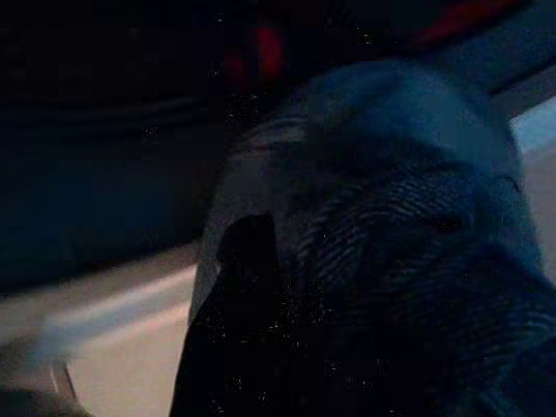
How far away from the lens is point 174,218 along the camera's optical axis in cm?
16.7

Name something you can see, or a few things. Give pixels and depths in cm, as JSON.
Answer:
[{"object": "denim garment", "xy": [391, 262], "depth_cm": 5.7}]

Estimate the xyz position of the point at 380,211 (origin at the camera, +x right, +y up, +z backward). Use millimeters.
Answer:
(14, 0, -60)

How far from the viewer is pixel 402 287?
0.184ft

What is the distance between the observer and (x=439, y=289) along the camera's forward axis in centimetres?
5.6

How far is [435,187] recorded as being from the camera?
64 millimetres

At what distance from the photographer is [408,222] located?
0.060 m

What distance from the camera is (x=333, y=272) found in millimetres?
60

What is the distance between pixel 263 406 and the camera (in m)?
0.056

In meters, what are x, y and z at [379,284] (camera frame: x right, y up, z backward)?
(0.013, -0.010, -0.057)

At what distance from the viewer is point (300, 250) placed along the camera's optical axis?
65 millimetres
